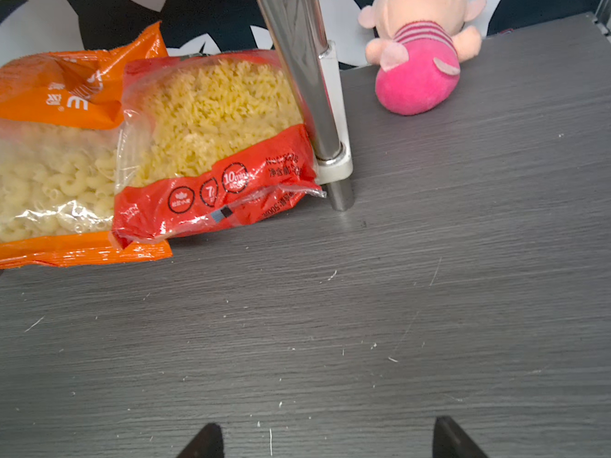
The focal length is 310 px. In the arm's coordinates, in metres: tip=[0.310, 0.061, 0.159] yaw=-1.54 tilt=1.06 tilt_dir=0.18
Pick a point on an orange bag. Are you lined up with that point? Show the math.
Orange bag: at (28, 136)
Where the gripper would land if it went straight down: (381, 452)
Error right in the image: about -0.273 m
Error up in the image: about 0.228 m
Image right, in the arm's axes = (cos(yaw), sin(yaw)) = (cos(-1.54), sin(-1.54)) = (0.031, -1.000)
Image up, in the arm's axes = (-sin(yaw), cos(yaw)) = (1.000, 0.031)
Move = error right * image right + error up * image up = -0.273 * (0.031, -1.000) + 0.228 * (1.000, 0.031) = (0.220, 0.280) m
Target = tip + move = (0.310, 0.061) + (0.220, 0.280) = (0.530, 0.341) m
Distance to move = sqrt(0.220^2 + 0.280^2) = 0.356 m
Lined up (within 0.02 m)? 0.356 >= 0.02, so no
